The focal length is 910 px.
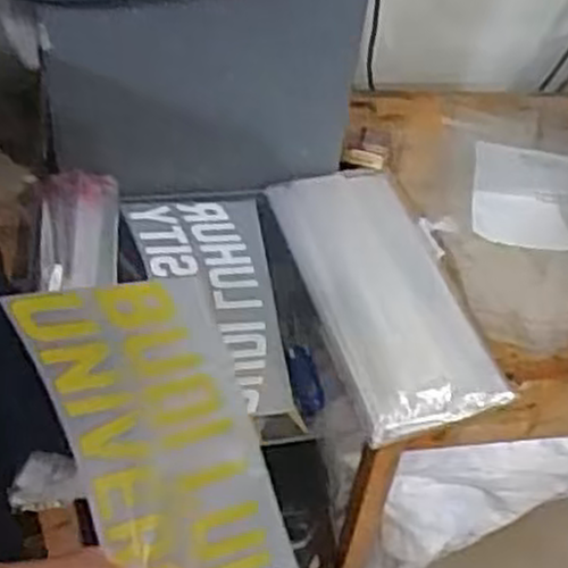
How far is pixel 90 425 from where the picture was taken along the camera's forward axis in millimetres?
609

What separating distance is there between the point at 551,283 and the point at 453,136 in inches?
11.68

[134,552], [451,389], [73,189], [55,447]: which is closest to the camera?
[134,552]

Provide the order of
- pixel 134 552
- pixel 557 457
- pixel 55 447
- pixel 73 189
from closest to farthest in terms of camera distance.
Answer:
pixel 134 552
pixel 55 447
pixel 73 189
pixel 557 457

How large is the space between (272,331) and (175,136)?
272 mm

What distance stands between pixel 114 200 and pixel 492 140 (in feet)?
1.69

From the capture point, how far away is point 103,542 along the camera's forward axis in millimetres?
586

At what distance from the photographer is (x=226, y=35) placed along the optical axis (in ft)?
3.22

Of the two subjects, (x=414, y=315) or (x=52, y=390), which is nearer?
(x=52, y=390)

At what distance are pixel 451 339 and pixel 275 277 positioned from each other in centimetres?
20.4

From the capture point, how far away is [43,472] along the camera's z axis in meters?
0.78

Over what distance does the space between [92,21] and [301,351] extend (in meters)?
0.41

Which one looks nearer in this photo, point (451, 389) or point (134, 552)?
point (134, 552)

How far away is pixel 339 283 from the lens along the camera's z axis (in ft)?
3.27

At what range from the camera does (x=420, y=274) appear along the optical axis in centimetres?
101.7

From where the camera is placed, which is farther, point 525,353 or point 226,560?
point 525,353

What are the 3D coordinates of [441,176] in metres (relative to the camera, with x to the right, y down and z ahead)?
(0.202, -0.137, 1.150)

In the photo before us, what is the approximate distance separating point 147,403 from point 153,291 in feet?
0.27

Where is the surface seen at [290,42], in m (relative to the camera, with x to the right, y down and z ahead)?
(0.008, -0.256, 0.977)

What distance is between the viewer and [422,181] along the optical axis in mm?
1145

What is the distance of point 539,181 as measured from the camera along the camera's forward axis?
1.16 m

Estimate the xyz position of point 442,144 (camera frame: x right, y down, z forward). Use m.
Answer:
(0.214, -0.187, 1.212)

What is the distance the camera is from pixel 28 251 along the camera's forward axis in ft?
3.45
